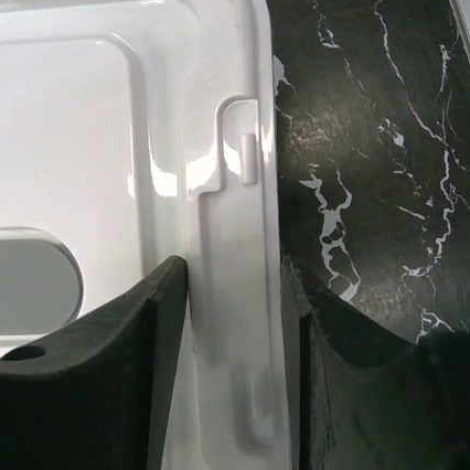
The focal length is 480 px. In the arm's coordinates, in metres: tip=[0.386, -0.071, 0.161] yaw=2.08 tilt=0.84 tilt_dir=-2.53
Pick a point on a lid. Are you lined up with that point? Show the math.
Lid: at (32, 114)
Going straight down, the gripper lands at: (230, 266)
Offset right in the image ~ -0.060 m
Offset up in the image ~ 0.048 m
Image right, in the arm's axes = (cos(yaw), sin(yaw)) = (cos(2.08), sin(2.08)) = (-0.487, 0.873)
Image up, in the arm's axes = (-sin(yaw), cos(yaw)) = (-0.873, -0.487)
Move = offset right * image right + offset up * image up = -0.060 * (-0.487, 0.873) + 0.048 * (-0.873, -0.487) = (-0.013, -0.076) m
Target = tip + move = (0.386, -0.071) + (-0.013, -0.076) = (0.373, -0.147) m
Distance to move = sqrt((-0.013)**2 + (-0.076)**2) = 0.077 m
Lined up (within 0.02 m)? 0.077 >= 0.02, so no
